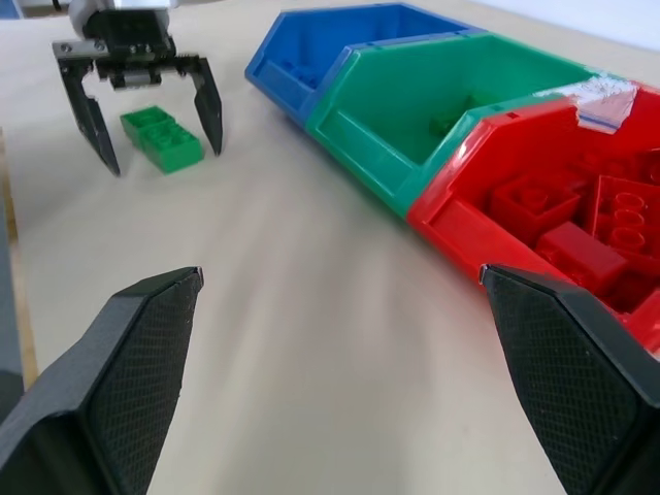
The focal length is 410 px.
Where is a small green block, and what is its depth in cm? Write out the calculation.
Pixel: (136, 123)
Opposite edges: (128, 135), (159, 107)
Size in pixels = sqrt((159 - 128)^2 + (135 - 107)^2) = 42 px
True size ≈ 3.2 cm
Distance from the camera = focal length * true size / size in pixels = 410 * 3.2 / 42 = 31.2 cm
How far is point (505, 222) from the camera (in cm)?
22.0
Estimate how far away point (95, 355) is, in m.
0.061
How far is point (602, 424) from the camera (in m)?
0.061
